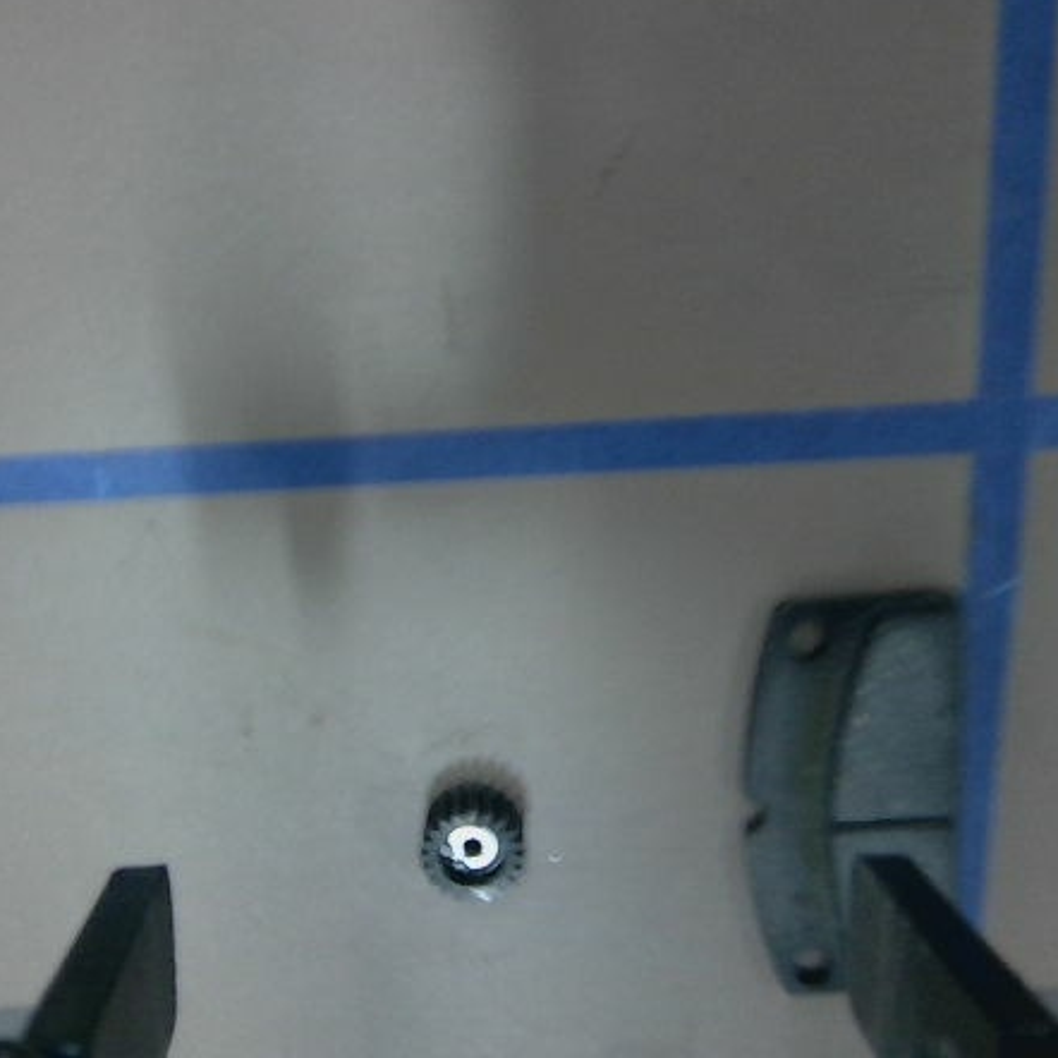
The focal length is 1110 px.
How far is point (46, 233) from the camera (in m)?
0.215
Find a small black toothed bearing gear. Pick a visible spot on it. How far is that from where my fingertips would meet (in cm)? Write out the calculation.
Where the fingertips would meet: pixel (503, 885), depth ≈ 16.0 cm
Small black toothed bearing gear: pixel (472, 831), depth ≈ 24.1 cm
Ahead = object depth − fingertip depth = 24.1 − 16.0 = 8.1 cm
Right of the fingertips ≈ -0.1 cm
Down from the fingertips ≈ 1.8 cm
Distance = √(ahead² + right² + down²) = √(8.1² + (-0.1)² + 1.8²) = 8.3 cm
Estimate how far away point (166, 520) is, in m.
0.229
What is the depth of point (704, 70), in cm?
20.0
